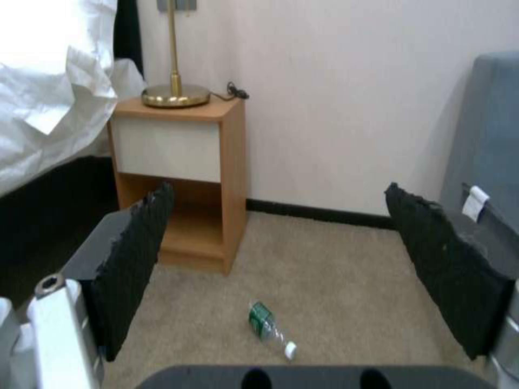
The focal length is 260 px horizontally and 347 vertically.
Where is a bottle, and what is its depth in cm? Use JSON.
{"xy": [262, 320], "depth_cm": 73.5}
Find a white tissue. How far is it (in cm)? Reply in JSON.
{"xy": [474, 204], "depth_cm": 76.4}
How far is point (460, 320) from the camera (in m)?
0.08
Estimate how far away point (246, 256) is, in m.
1.02
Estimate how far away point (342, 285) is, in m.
0.92
